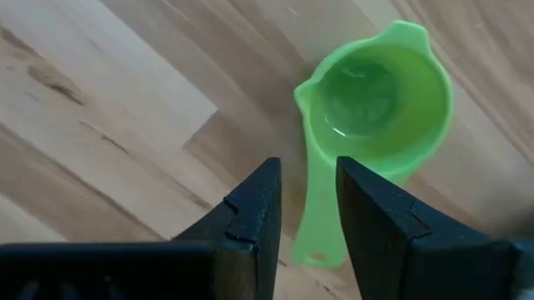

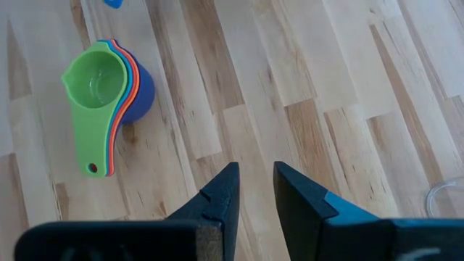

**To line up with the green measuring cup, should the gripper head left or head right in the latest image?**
Left

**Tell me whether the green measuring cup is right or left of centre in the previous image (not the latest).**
Right

